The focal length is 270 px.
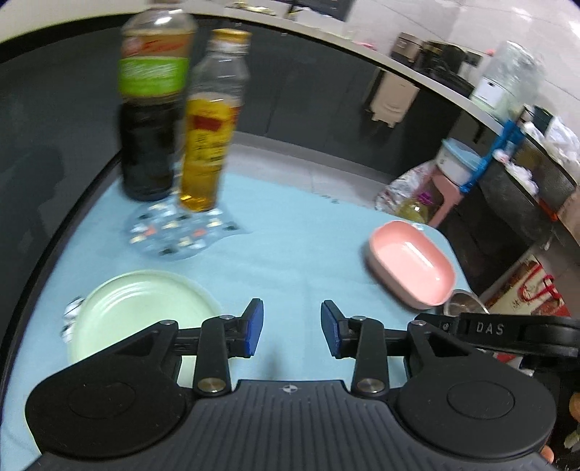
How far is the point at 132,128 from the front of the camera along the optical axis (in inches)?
9.23

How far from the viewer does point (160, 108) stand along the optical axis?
23.2 cm

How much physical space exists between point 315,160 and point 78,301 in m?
1.48

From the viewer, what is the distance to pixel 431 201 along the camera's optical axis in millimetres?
1061

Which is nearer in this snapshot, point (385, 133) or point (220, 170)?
point (220, 170)

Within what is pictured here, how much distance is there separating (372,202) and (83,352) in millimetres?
1507

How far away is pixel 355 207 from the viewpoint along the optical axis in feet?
1.43

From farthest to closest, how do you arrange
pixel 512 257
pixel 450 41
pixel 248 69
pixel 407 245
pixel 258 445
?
pixel 450 41 → pixel 248 69 → pixel 512 257 → pixel 407 245 → pixel 258 445

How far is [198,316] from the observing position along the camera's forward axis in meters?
0.23

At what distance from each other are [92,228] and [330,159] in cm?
143.4

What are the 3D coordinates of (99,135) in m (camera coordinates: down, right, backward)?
(-0.201, -0.357, -0.390)

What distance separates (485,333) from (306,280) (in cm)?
20.1

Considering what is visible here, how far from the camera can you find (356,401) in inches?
2.11

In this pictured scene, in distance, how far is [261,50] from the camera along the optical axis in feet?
3.48

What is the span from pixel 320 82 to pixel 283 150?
17.64 inches

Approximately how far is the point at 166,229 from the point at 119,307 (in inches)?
4.38

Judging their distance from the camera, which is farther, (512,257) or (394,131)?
(394,131)

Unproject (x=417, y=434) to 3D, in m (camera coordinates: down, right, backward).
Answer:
(0.040, 0.026, -0.041)

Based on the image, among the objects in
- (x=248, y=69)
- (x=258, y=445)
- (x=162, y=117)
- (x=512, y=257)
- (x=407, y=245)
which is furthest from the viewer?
(x=248, y=69)

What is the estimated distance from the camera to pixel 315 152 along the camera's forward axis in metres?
1.49

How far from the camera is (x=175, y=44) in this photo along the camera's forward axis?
0.18 metres

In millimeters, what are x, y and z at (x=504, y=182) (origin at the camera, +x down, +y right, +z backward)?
(-195, 687, -655)

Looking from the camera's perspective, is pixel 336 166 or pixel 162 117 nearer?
pixel 162 117
